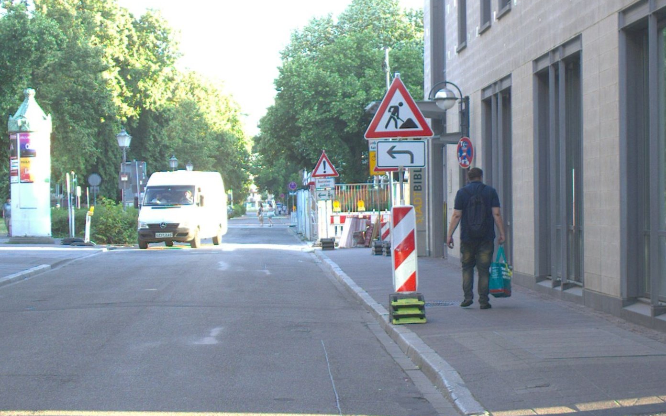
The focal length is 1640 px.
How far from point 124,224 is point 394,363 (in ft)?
142

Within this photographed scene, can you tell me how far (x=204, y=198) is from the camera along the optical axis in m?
52.0

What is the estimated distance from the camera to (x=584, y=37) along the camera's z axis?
21458 millimetres

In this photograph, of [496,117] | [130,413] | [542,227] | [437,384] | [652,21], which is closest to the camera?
[130,413]

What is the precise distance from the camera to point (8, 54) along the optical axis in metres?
78.1

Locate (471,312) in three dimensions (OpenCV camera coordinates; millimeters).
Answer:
(1807, 1344, 21378)

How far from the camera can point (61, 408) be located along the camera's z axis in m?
12.1

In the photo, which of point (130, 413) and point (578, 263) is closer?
point (130, 413)

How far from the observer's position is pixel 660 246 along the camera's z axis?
18.3 metres

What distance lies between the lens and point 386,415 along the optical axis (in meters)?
12.1

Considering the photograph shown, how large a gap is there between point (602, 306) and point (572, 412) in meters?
8.83

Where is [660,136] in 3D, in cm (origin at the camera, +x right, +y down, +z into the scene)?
(363, -79, 1831)

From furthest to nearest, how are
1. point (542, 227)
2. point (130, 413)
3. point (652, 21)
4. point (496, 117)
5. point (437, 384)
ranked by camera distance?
point (496, 117)
point (542, 227)
point (652, 21)
point (437, 384)
point (130, 413)

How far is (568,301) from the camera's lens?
22.5 meters

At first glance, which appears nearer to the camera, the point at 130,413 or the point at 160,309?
the point at 130,413

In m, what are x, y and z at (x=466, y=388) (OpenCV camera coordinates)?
(1.08, 1.45, 13.23)

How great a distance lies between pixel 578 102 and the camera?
872 inches

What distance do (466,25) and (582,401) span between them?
23.6 meters

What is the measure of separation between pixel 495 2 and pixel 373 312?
29.9ft

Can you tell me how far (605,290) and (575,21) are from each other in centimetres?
405

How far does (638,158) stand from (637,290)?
4.81 feet

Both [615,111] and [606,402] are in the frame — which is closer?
[606,402]

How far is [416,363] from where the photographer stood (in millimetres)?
16085
